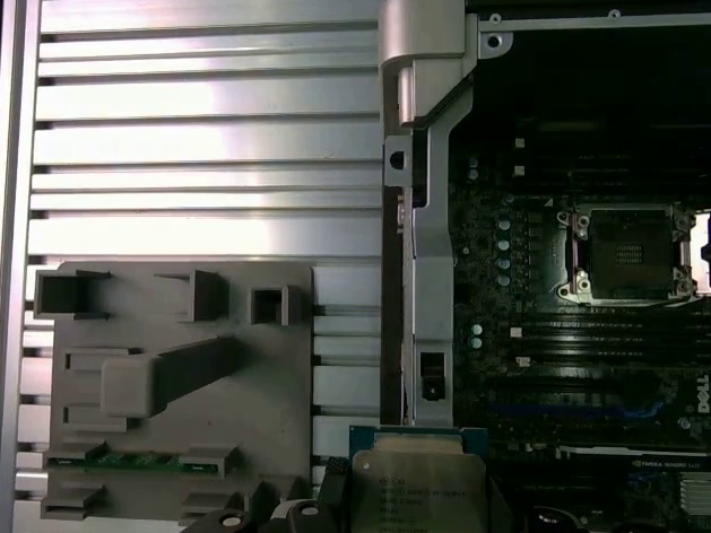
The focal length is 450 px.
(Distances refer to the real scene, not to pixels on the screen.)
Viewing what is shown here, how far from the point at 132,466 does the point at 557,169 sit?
15.27 inches

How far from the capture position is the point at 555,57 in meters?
0.217

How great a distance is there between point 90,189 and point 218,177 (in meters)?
0.115

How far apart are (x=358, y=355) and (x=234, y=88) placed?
0.244 m

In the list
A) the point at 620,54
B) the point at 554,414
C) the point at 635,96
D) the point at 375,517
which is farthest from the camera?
the point at 554,414

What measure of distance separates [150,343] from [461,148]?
29.0 centimetres

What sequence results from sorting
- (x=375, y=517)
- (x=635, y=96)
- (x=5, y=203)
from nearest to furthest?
(x=375, y=517), (x=635, y=96), (x=5, y=203)

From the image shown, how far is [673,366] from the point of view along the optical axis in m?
0.315

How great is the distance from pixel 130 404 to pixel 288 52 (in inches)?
11.75

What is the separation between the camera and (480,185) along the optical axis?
0.335 m

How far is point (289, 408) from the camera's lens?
34.9 cm

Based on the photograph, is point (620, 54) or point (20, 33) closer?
point (620, 54)

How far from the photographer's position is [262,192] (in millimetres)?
368

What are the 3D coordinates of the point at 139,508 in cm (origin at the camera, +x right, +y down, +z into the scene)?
(-17.3, 19.4, 35.1)

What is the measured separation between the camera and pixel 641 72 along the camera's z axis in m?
0.237

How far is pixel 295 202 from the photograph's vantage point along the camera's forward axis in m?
0.365

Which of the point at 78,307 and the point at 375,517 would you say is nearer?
the point at 375,517

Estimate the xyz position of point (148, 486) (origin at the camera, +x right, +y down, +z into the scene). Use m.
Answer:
(-0.166, 0.176, 0.351)

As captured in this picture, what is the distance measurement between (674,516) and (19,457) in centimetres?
51.0

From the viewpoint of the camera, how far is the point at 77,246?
1.239 ft

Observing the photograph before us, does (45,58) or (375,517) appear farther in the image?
(45,58)

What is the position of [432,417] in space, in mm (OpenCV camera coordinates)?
(31, 62, 182)

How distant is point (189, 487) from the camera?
0.348 meters
